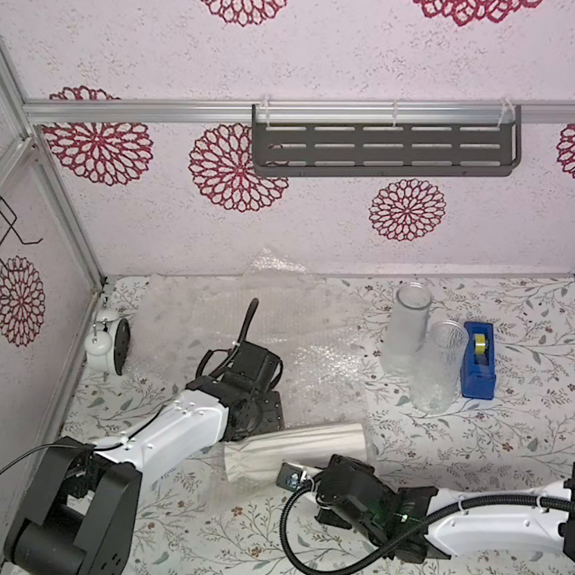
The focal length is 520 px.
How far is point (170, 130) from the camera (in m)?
0.993
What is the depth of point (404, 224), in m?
1.178
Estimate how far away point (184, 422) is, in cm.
57.8
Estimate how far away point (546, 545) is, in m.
0.509
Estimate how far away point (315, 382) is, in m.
1.033
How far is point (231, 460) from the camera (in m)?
0.877
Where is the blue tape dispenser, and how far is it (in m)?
(478, 377), 0.981 m
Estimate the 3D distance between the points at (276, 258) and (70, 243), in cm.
46.1
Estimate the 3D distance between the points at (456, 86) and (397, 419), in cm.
62.4
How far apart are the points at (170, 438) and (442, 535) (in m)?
0.321
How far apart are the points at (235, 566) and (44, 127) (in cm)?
87.0
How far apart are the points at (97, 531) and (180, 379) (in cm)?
61.7
